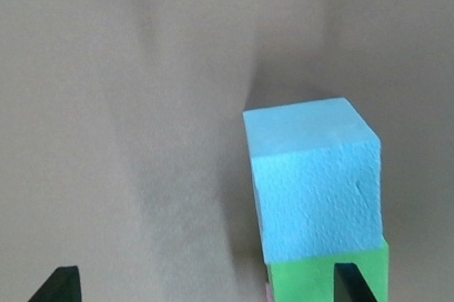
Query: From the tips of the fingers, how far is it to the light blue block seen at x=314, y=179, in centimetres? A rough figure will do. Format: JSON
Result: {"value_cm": 6}
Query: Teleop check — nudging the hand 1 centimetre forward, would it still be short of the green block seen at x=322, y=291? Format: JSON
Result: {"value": true}
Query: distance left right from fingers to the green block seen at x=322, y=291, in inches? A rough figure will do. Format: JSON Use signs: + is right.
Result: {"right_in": 2}
